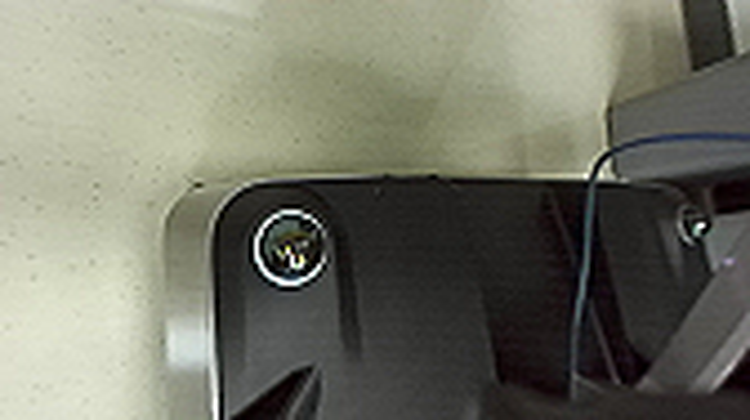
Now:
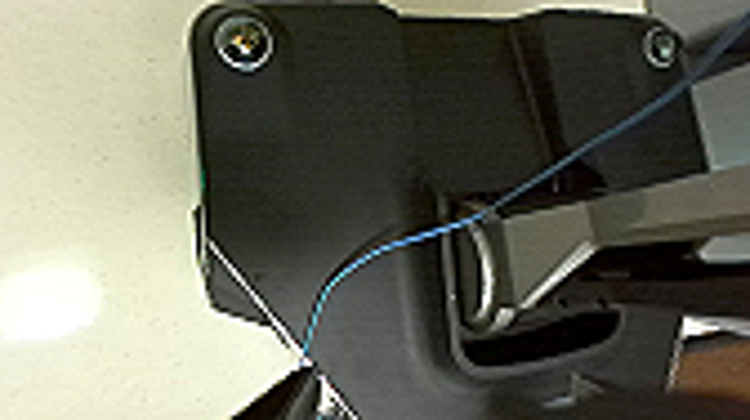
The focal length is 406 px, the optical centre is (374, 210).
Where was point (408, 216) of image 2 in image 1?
out of view
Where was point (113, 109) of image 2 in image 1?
[36, 256]
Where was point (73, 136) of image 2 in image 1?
out of view
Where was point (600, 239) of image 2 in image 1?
out of view
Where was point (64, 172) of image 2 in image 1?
out of view
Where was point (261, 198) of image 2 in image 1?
out of view
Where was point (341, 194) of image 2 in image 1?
out of view
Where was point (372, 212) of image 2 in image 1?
out of view
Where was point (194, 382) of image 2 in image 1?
out of view
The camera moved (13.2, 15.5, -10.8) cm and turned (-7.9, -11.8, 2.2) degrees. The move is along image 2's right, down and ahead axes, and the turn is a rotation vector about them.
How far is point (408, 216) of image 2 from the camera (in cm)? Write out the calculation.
Match in image 1: out of view, so can't triangulate
Depth by eye ~ 41.1 cm
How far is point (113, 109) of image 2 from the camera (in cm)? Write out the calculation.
Match in image 1: (36, 256)
Lens distortion: small
Corrected for the turn = (36, 256) rotated by (7.9, 11.8, -2.2) degrees = (161, 207)
Shift in y = 207 - 109 = 98 px
Pixels from centre = 207 - 210 = -3 px
Depth = (focal length * move down - pixels from centre * move ahead) / shift = (406 * 15.5 - (-3) * (-10.8)) / 98 = (6293 - 32.4) / 98 = 6260.6 / 98 = 63.9 cm
